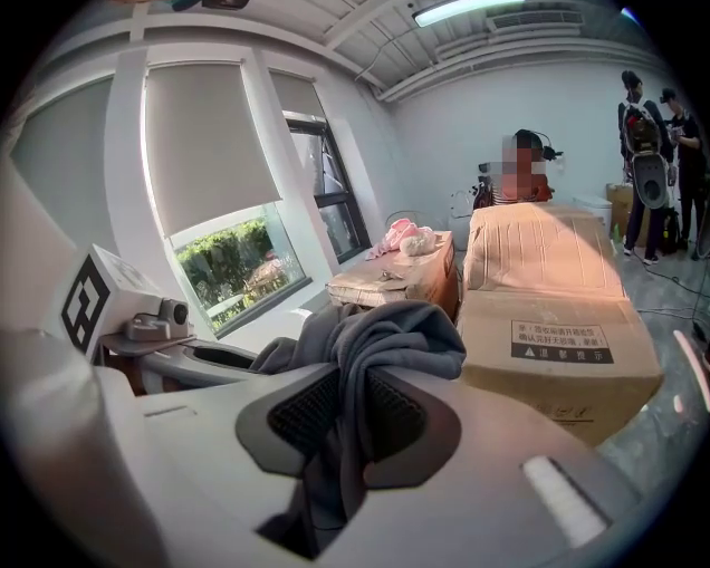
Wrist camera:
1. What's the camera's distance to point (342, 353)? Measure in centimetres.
~9.8 centimetres
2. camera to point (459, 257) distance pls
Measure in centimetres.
~196.2 centimetres
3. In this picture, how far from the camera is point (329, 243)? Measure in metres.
~1.165 metres
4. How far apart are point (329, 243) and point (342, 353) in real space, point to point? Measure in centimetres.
~112.9 centimetres
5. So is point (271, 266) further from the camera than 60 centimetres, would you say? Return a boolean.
true
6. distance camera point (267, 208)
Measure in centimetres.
~119.5 centimetres
